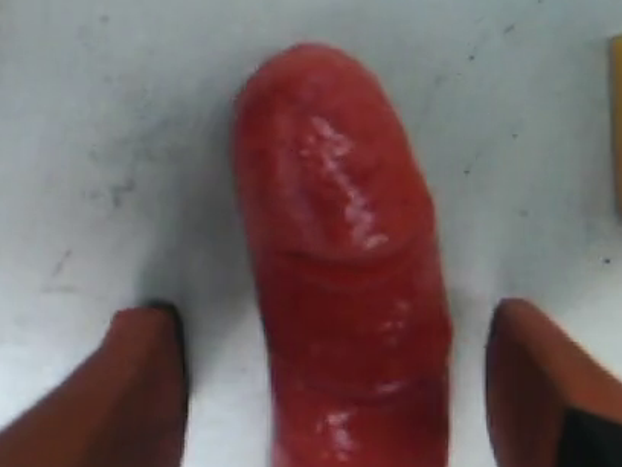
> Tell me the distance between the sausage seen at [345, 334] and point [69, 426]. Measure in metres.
0.036 m
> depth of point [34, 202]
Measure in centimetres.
11.5 cm
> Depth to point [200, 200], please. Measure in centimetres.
11.9 cm
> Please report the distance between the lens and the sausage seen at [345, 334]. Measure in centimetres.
10.3 cm
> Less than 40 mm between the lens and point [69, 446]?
no
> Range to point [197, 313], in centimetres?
12.4 cm
